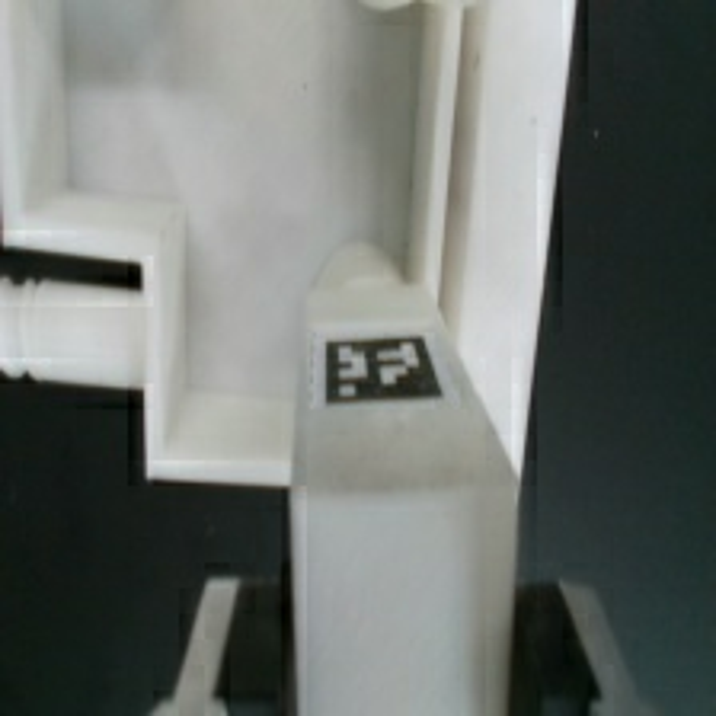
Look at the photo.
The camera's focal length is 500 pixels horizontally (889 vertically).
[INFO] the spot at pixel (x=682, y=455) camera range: 17.6 cm
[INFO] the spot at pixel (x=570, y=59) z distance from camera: 14.9 cm
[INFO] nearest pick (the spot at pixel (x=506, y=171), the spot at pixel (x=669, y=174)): the spot at pixel (x=506, y=171)
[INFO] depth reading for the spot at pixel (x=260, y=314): 15.2 cm
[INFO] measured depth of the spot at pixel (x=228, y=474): 13.2 cm
